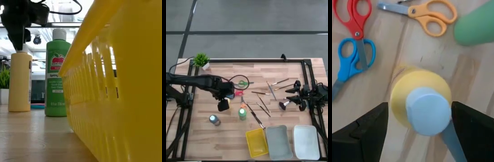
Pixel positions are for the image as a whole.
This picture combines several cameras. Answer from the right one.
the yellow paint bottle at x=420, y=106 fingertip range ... 23mm
